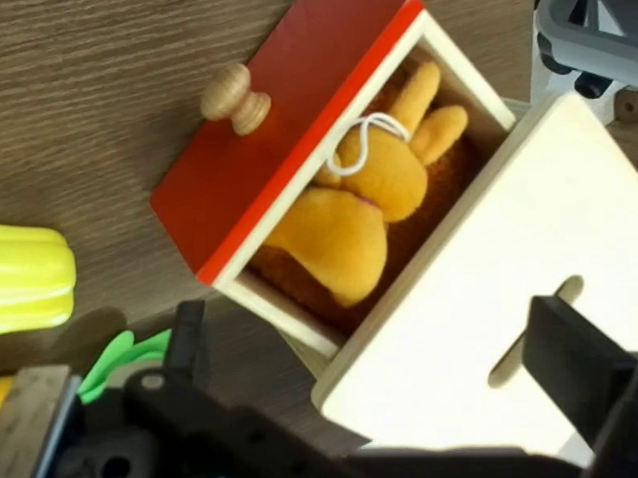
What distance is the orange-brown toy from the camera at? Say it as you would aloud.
Two hundred fourteen millimetres.
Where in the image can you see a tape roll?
Not found.
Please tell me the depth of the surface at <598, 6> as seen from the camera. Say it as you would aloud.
Eight hundred nineteen millimetres.
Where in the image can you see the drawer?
<278, 127>
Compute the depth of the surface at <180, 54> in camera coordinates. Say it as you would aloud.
Two hundred sixty-four millimetres.
